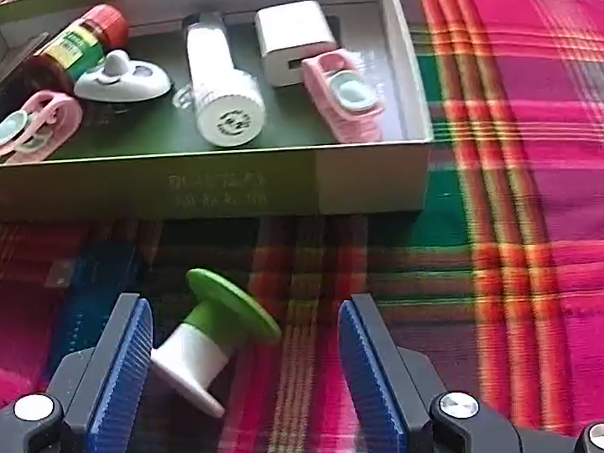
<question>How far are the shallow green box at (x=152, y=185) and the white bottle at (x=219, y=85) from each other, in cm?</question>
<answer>Approximately 5.0 cm.</answer>
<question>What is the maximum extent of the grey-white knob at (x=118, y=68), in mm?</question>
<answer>Approximately 42 mm.</answer>
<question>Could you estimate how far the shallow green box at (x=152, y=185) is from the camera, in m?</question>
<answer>Approximately 0.180 m.</answer>
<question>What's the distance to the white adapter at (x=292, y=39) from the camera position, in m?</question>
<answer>Approximately 0.223 m.</answer>
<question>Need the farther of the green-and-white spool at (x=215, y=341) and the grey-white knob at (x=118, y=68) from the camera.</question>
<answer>The grey-white knob.</answer>
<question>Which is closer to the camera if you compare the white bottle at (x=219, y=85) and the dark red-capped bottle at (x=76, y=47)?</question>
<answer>The white bottle.</answer>
